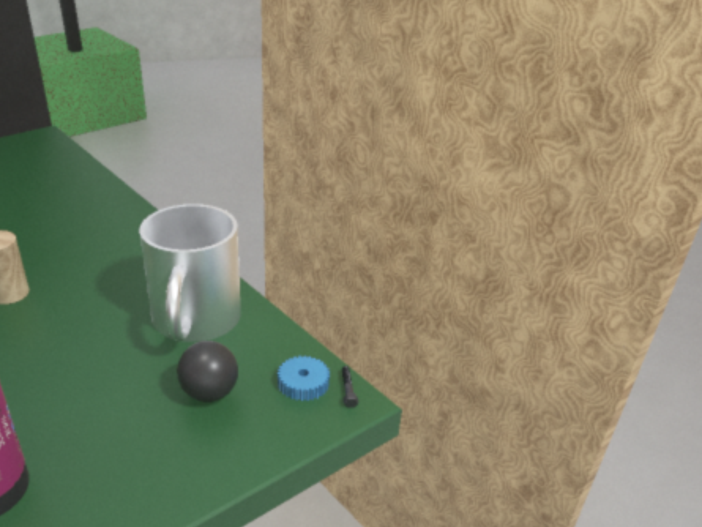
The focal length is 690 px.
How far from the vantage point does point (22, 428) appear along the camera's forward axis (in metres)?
0.44

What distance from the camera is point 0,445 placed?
1.200 feet

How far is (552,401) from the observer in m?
0.83

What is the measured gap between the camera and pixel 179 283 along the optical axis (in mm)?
476

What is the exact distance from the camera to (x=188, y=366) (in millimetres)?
452

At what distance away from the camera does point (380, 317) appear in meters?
1.05

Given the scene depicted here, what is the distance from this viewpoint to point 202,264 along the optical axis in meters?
0.50

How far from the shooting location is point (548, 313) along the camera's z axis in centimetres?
80.1
